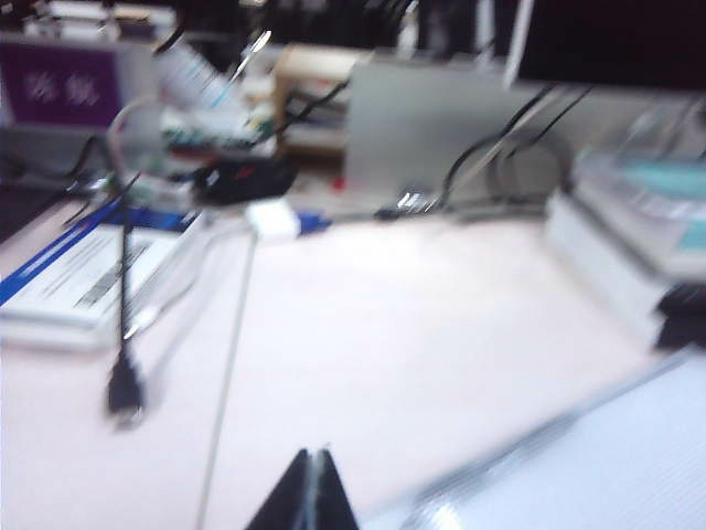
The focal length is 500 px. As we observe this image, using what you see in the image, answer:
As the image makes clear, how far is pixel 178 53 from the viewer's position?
58.0 centimetres

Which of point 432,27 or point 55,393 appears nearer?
point 55,393

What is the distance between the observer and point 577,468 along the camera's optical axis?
0.942 feet

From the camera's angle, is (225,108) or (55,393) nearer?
(55,393)

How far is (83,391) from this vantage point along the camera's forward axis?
306 millimetres

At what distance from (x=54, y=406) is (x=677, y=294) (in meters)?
0.435

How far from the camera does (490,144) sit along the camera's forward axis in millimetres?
553

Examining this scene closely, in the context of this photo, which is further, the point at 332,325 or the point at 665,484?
the point at 332,325

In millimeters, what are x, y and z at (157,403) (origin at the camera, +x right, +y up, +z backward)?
(-124, -83, -303)

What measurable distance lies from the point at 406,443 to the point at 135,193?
0.376m

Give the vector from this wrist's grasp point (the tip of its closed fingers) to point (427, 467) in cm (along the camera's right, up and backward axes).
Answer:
(4.5, -7.4, -18.5)

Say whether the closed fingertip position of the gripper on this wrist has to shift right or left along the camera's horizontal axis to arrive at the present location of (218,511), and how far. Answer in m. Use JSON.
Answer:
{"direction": "left", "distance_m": 0.061}

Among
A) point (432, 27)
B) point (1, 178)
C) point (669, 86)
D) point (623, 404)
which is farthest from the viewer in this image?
point (432, 27)

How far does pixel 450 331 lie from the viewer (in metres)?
0.391

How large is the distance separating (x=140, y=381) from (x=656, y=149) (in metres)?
0.543

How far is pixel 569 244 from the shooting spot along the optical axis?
1.677 feet

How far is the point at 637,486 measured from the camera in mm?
280

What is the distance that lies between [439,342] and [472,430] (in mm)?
83

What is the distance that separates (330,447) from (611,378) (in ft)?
0.689

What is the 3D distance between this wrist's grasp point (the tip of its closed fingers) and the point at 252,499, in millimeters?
184

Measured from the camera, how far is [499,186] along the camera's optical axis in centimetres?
58.7

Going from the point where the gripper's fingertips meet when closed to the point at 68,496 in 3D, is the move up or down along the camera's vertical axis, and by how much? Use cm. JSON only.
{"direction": "down", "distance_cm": 7.5}

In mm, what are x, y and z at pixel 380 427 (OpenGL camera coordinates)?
(11, -97, -301)

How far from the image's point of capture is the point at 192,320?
1.226 ft

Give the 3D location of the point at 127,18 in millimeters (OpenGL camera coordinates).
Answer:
(-265, 280, -567)

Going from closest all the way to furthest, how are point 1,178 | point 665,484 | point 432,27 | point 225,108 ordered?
point 665,484, point 1,178, point 225,108, point 432,27

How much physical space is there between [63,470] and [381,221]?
37.9cm
